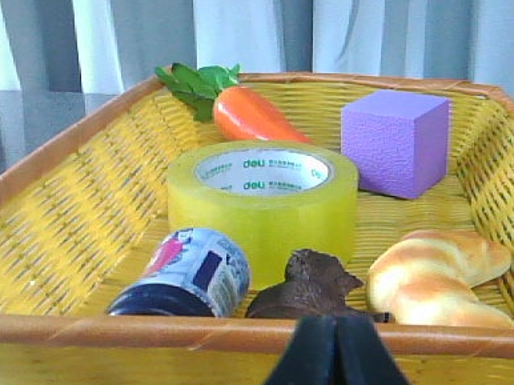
The sideways direction that takes the gripper toward the small jar located at (x=183, y=277) is left.
If the robot picked up the croissant located at (x=436, y=277), it would carry it to the small jar located at (x=183, y=277) by moving it to the left in the frame.
